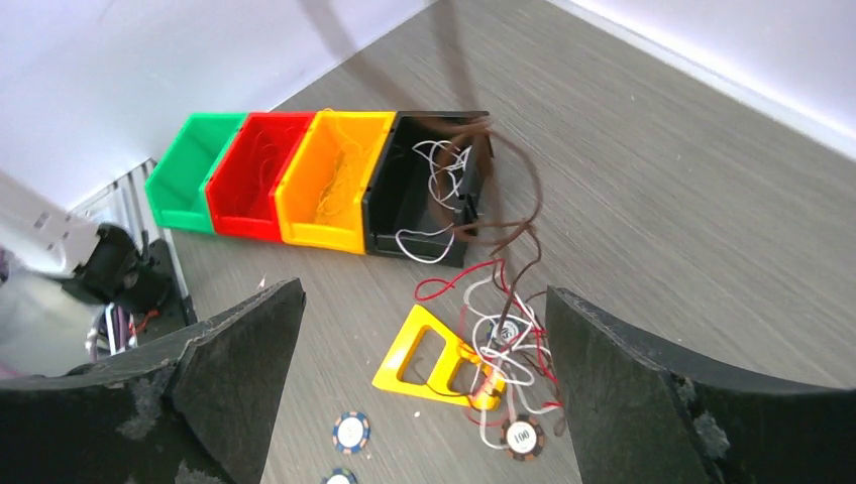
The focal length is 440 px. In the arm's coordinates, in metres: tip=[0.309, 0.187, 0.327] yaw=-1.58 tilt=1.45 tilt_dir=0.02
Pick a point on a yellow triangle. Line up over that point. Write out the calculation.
Yellow triangle: pixel (420, 323)
Spot straight below the gripper: (509, 436)
Offset right in the picture ≈ -0.083 m
Offset up in the picture ≈ 0.114 m
Picture right, in the arm's axes = (cos(yaw), sin(yaw)) = (cos(-1.58), sin(-1.58)) = (-0.009, -1.000)
Picture up, in the arm's axes = (-sin(yaw), cos(yaw)) = (1.000, -0.009)
Move = offset right × picture right + offset up × picture up = -0.083 × (-0.009, -1.000) + 0.114 × (1.000, -0.009) = (0.115, 0.082) m
New position = tip + move = (0.309, 0.187) + (0.115, 0.082) = (0.424, 0.269) m
Distance to move = √(0.115² + 0.082²) = 0.141 m
Lined up before the move (within 0.02 m)? 0.141 ≥ 0.02, so no
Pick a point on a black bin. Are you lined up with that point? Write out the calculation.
Black bin: pixel (397, 197)
Spot straight below the gripper: (509, 436)
Offset right in the picture ≈ -0.114 m
Offset up in the picture ≈ 0.285 m
Picture right, in the arm's axes = (cos(yaw), sin(yaw)) = (cos(-1.58), sin(-1.58)) = (-0.009, -1.000)
Picture up, in the arm's axes = (-sin(yaw), cos(yaw)) = (1.000, -0.009)
Move = offset right × picture right + offset up × picture up = -0.114 × (-0.009, -1.000) + 0.285 × (1.000, -0.009) = (0.286, 0.111) m
New position = tip + move = (0.309, 0.187) + (0.286, 0.111) = (0.595, 0.298) m
Distance to move = √(0.286² + 0.111²) = 0.307 m
Lined up (within 0.02 m)? 0.307 ≥ 0.02, so no
